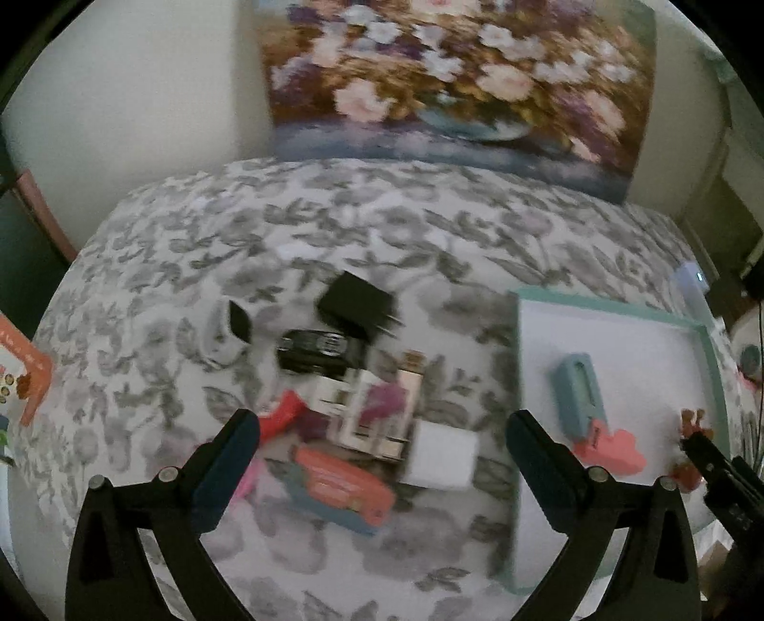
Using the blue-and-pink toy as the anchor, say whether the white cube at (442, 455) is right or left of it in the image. left
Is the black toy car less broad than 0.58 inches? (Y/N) N
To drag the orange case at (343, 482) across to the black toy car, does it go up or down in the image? up
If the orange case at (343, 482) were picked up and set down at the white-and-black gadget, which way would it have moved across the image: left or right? left
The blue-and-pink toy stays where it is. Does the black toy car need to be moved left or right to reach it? right
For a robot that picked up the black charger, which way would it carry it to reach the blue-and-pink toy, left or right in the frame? right
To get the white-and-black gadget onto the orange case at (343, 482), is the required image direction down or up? down
